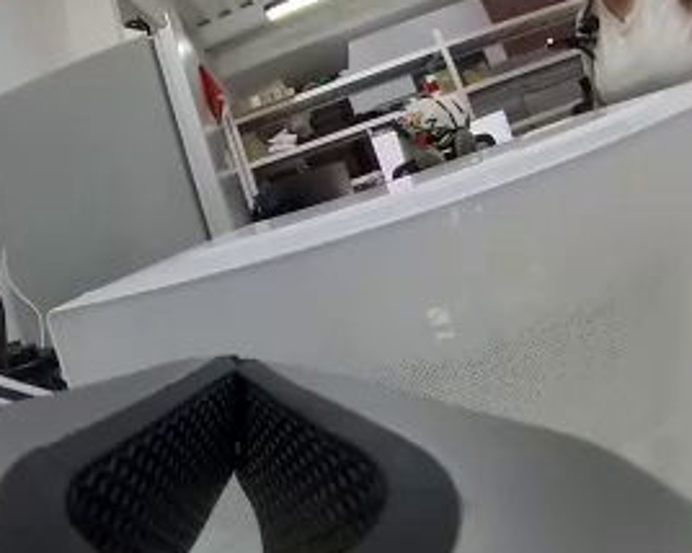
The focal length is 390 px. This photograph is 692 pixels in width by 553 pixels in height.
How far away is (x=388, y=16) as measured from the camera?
330.5cm

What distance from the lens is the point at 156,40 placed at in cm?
64.3

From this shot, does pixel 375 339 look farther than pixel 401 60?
No

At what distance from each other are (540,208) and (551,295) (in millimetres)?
37

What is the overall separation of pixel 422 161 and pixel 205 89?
3.717ft

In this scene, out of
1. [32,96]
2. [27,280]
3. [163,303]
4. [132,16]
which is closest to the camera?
[163,303]

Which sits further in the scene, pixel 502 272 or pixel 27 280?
pixel 27 280

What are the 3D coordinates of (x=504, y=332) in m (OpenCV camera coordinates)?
(0.067, 0.025, 0.172)

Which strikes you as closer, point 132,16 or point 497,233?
point 497,233

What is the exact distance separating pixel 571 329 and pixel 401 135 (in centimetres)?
179.2

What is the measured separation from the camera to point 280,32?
10.627 ft

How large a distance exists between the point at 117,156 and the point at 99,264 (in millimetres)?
242

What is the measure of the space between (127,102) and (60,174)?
22.8 centimetres

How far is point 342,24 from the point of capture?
3.255 m

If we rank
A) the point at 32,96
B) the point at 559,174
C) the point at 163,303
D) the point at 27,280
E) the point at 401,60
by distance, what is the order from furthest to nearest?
the point at 401,60 > the point at 27,280 > the point at 32,96 > the point at 163,303 > the point at 559,174

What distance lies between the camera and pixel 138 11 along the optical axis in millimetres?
1311

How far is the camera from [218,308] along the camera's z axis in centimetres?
17.6

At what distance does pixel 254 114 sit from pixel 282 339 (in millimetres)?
3279

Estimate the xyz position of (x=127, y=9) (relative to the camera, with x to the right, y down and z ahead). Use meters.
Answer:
(-0.910, -1.124, 1.212)

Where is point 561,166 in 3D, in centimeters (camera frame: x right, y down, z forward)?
(9.1, -4.0, 15.5)

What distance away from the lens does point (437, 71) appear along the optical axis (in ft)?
10.765

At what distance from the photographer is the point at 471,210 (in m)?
0.161

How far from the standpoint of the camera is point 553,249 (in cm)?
16.3
